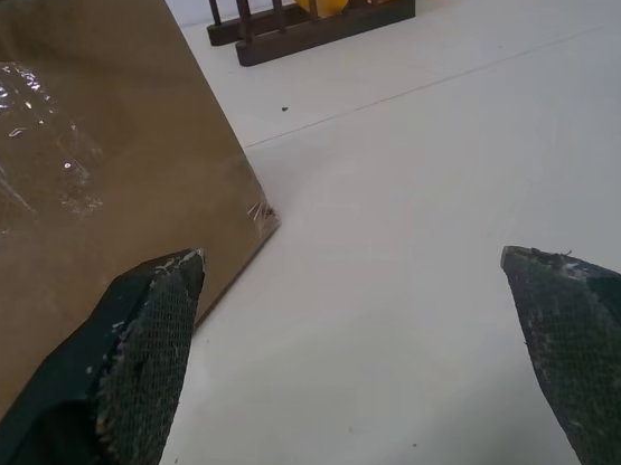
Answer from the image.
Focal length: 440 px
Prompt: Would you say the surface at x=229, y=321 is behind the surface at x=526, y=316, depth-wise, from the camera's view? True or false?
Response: true

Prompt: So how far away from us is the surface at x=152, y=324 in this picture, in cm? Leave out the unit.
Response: 7.4

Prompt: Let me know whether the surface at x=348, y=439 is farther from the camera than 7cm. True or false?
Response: true

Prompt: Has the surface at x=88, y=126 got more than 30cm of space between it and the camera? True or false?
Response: false

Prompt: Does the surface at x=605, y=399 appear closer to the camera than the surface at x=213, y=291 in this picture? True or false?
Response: true

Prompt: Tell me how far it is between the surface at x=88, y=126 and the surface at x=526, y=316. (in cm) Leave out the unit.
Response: 14.7

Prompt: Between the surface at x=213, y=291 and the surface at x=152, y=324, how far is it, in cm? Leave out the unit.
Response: 11.1

